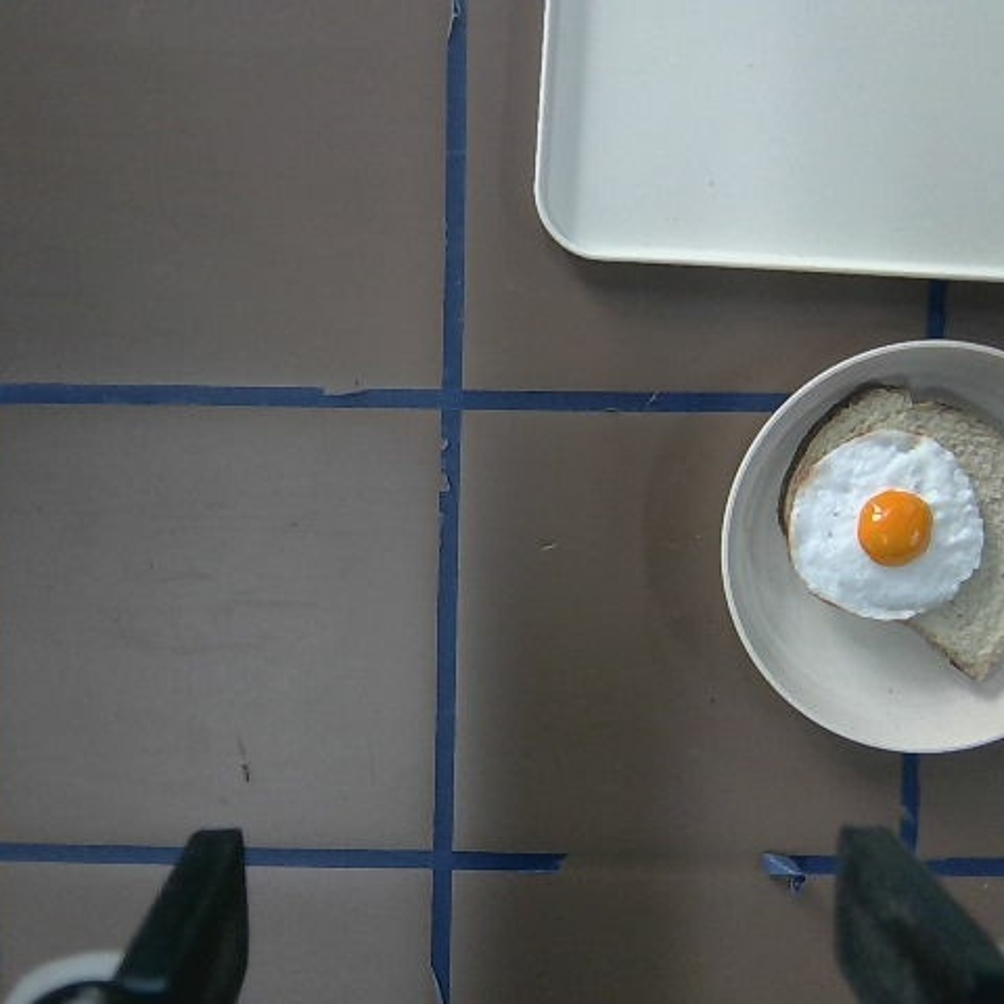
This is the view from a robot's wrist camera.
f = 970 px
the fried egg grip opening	9 centimetres
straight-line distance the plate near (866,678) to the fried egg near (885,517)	9 centimetres
